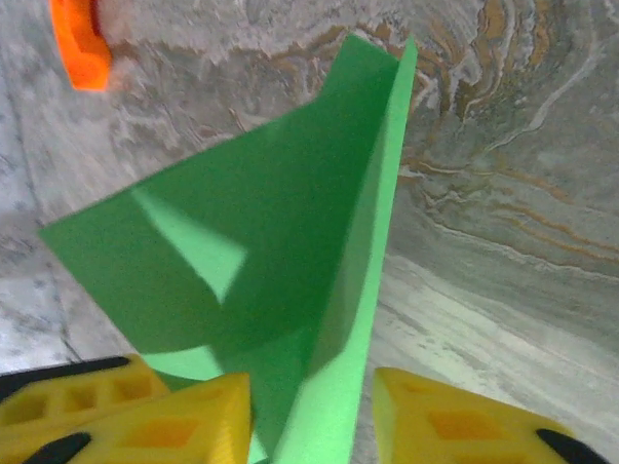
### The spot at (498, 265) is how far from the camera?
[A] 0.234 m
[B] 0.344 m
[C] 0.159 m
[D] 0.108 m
D

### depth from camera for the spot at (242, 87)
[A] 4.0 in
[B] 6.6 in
B

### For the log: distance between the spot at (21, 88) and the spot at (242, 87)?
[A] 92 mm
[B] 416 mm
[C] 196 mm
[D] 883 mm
B

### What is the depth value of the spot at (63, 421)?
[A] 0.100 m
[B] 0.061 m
A

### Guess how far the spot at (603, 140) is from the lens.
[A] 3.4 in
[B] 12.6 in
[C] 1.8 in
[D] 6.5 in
A

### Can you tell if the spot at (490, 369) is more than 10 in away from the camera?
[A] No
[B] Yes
A

